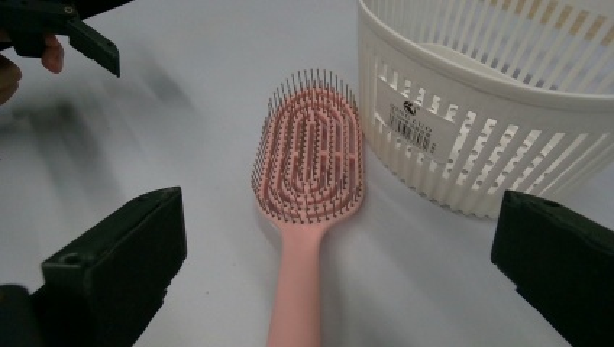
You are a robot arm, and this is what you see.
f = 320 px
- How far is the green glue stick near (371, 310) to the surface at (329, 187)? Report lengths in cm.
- I can't tell, because I don't see any green glue stick.
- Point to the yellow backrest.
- I don't see the yellow backrest anywhere in the frame.
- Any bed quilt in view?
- no
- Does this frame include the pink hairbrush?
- yes
